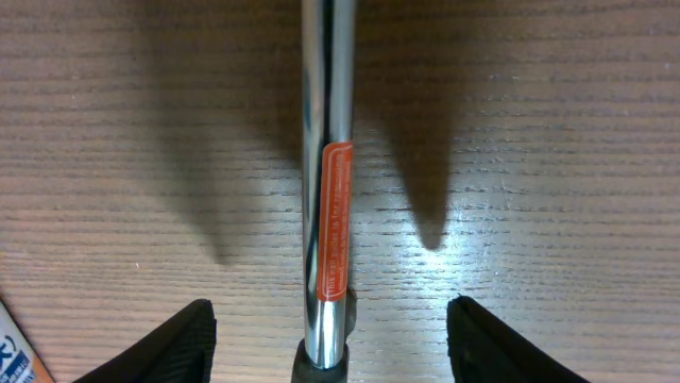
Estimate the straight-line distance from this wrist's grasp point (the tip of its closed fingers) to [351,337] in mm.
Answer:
42

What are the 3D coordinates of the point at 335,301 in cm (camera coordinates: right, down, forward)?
(-0.1, 2.4, 7.6)

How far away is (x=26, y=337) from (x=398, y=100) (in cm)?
17.2

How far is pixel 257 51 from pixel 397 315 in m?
0.10

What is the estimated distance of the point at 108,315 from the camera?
12.9 cm

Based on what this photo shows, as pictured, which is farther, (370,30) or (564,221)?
(564,221)

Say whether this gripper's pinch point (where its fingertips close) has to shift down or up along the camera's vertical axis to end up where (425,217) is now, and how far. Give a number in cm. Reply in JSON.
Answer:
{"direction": "up", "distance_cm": 2.6}

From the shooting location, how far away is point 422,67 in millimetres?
80

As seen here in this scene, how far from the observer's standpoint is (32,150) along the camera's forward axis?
0.10 metres

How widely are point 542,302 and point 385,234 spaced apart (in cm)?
6.2

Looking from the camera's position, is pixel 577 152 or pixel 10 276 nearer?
pixel 577 152

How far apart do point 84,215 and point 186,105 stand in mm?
53

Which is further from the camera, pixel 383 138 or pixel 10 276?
pixel 10 276

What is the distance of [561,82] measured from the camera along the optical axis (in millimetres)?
81

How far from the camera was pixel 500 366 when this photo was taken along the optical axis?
0.06 metres

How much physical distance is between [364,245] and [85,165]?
8.4 cm

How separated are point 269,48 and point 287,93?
0.01m

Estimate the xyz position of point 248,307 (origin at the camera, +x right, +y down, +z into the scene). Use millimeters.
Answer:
(-34, 42, 124)

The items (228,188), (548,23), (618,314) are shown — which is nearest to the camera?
(548,23)

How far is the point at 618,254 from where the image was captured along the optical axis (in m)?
0.11

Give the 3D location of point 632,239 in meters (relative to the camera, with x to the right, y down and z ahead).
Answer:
(0.088, 0.014, 0.103)

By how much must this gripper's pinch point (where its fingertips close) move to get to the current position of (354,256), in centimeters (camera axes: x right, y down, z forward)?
(0.5, -1.3, 1.5)

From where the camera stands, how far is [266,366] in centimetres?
14.2

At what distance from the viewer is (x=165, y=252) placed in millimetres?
112

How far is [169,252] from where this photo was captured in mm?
112

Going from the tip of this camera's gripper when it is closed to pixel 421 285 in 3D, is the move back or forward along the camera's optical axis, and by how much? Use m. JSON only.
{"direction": "forward", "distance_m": 0.020}

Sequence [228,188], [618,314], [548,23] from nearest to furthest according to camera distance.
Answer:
1. [548,23]
2. [228,188]
3. [618,314]
